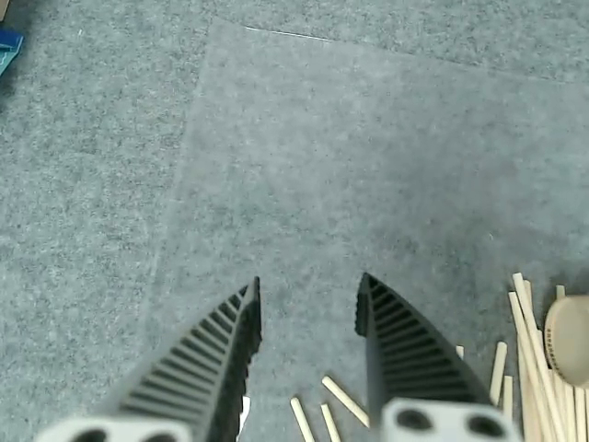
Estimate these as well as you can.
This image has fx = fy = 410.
1. Is point (358, 47) less than 69 cm from the camera? (Y/N)
Y
2. Is point (343, 48) less than 10 cm from the camera? (Y/N)
N
3. Is point (153, 250) less than 61 cm from the camera? (Y/N)
Y
4. Is point (300, 389) less than 10 cm from the camera? (Y/N)
N
5. Is point (524, 215) less than 40 cm from the camera? (Y/N)
Y
6. Is point (294, 127) less than 15 cm from the camera? (Y/N)
N
